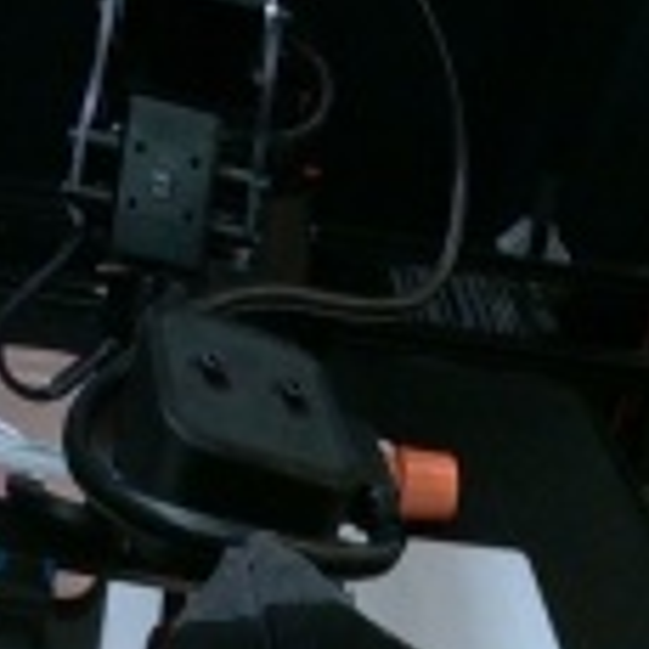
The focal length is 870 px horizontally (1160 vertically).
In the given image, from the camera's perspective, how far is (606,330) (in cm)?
88.7

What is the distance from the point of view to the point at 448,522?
0.58m

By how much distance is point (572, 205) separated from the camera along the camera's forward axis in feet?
2.98

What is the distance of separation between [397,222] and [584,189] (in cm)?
18.2

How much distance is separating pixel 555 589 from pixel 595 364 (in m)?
0.24

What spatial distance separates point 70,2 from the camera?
84.0cm

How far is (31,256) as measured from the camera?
30.65 inches

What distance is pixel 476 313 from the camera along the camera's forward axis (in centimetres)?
81.6

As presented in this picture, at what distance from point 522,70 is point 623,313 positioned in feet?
0.68

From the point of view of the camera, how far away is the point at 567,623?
52.8cm

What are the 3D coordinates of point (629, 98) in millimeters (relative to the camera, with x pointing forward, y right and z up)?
(875, 284, 156)

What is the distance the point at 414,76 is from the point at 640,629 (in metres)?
0.46

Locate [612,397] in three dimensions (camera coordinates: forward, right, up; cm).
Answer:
(75.9, 24.0, -4.9)

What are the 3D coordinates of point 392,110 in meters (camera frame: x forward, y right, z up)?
(0.868, 0.062, 0.151)

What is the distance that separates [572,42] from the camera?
861 mm

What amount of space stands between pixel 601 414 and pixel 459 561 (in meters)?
0.22

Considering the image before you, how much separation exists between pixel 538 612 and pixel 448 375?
22.7 centimetres

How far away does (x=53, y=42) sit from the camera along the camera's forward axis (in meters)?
0.85
